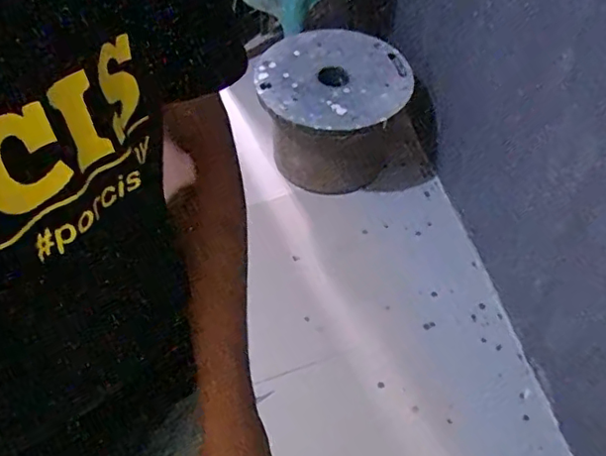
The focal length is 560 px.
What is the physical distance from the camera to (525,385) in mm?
1493

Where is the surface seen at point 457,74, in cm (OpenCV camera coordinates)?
(45.7, -45.1, 166.2)

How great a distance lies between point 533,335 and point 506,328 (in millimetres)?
72

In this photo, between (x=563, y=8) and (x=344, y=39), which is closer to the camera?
(x=563, y=8)

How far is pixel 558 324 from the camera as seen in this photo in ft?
4.88

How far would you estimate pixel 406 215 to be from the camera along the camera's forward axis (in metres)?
1.84

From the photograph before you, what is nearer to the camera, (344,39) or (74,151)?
(74,151)

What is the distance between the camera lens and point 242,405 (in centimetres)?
47.8

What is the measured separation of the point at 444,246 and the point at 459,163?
0.870 ft

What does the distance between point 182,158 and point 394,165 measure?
4.954 ft

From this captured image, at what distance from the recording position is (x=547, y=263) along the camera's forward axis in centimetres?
150.1

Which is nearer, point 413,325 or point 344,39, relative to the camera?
point 413,325

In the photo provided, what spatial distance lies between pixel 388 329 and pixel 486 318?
283 millimetres

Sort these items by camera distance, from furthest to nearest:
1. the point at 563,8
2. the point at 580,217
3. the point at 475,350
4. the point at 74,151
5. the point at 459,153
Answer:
the point at 459,153 > the point at 475,350 > the point at 580,217 > the point at 563,8 > the point at 74,151

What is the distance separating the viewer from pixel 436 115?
5.941 ft

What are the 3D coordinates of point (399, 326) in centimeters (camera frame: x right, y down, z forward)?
(27.5, 28.1, 160.5)

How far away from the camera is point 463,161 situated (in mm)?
1747

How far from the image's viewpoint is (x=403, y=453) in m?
1.39

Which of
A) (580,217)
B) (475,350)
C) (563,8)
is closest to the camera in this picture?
(563,8)

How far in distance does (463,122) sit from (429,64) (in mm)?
221

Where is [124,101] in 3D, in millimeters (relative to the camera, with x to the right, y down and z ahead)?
(-98, -70, 310)

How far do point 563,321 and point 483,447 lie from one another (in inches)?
15.22

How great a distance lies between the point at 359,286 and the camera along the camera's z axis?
168.9 cm
